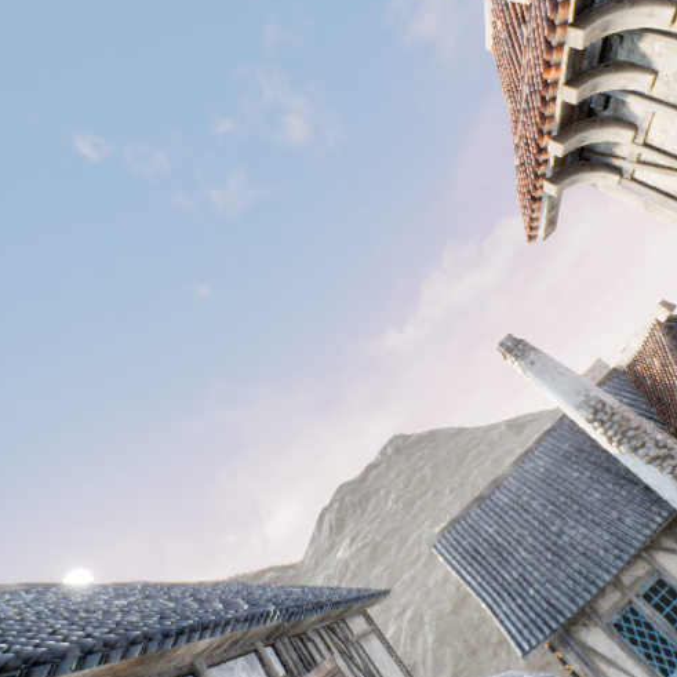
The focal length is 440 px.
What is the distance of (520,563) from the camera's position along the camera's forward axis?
10598 mm

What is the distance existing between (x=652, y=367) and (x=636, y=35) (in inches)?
400

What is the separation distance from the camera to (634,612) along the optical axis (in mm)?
9186

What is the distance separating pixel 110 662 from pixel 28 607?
222cm

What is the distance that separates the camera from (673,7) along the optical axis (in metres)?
3.18

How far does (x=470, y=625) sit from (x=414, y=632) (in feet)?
24.9

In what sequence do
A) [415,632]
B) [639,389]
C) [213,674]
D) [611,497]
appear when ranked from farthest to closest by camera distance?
[415,632] > [639,389] > [611,497] > [213,674]

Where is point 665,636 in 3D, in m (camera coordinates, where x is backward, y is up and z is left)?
(-8.91, -6.07, -6.61)

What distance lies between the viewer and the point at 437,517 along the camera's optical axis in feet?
246

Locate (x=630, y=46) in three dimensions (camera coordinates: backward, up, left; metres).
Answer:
(-3.65, 2.28, -2.29)

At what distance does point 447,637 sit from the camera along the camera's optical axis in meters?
40.2

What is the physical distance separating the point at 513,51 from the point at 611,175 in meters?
2.21

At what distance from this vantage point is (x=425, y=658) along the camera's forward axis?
130 ft

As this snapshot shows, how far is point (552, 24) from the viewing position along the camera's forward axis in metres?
3.43

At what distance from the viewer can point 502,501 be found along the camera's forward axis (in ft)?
40.3

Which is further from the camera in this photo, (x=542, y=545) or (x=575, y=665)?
(x=542, y=545)

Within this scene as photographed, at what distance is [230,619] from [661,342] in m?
11.3

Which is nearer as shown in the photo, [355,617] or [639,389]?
[355,617]

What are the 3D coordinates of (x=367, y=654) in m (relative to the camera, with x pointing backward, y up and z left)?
(-8.34, -6.17, -0.55)

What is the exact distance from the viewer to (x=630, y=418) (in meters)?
9.86

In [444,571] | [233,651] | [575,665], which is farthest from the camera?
[444,571]

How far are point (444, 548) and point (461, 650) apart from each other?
112 feet

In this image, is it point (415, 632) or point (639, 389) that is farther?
point (415, 632)
